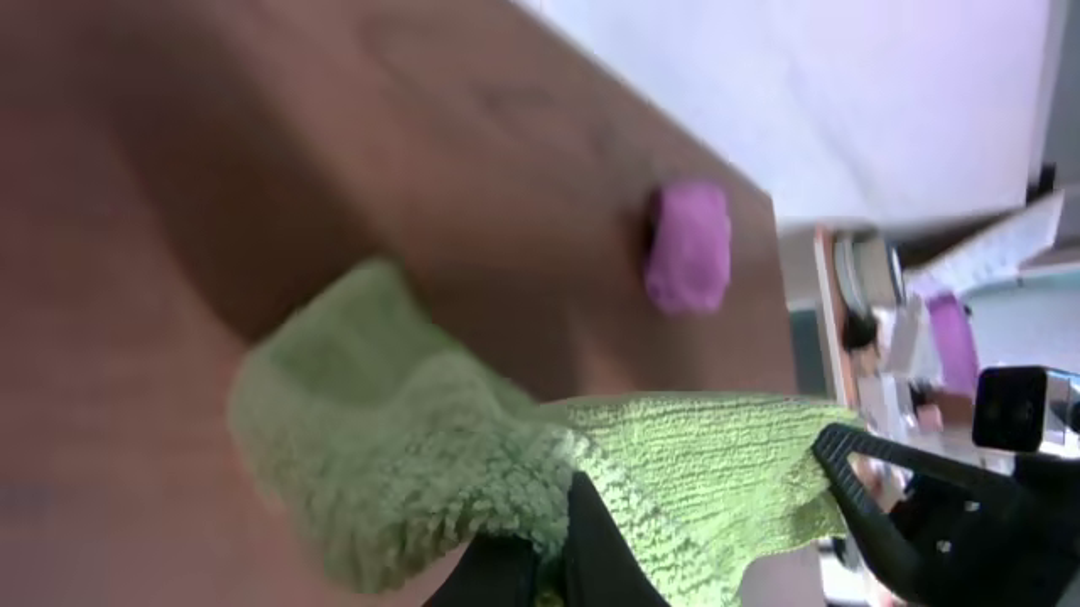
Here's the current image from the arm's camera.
Q1. Estimate the actual length of the purple cloth @ (687, 267). (in cm)
A1. 14.5

